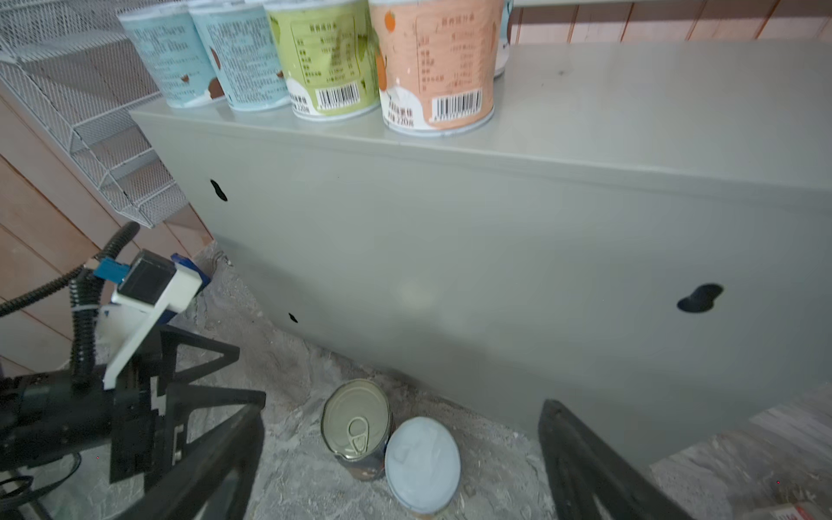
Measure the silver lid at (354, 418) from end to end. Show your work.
Real size ≈ 6.9 cm
Endpoints: (332, 395), (379, 443)
Apparent size = √((379 − 332)² + (443 − 395)²) = 67 px
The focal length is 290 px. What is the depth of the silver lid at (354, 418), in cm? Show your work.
Distance = focal length × real size / apparent size = 290 × 6.9 / 67 = 29.9 cm
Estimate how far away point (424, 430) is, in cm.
30.4
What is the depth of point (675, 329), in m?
0.18
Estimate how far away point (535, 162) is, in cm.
14.9
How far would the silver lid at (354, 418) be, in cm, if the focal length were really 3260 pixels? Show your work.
Distance = focal length × real size / apparent size = 3260 × 6.9 / 67 = 335.7 cm
